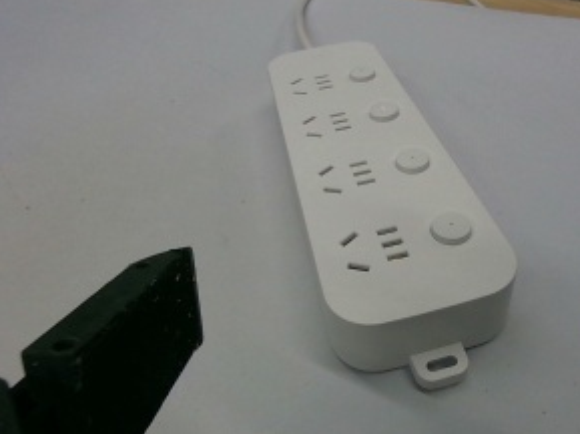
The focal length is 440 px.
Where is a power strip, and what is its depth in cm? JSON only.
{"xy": [414, 258], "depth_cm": 15.2}
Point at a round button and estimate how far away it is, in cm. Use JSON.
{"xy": [450, 226], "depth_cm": 15.8}
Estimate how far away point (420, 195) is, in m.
0.174
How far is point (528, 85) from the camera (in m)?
0.286
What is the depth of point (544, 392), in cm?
14.6
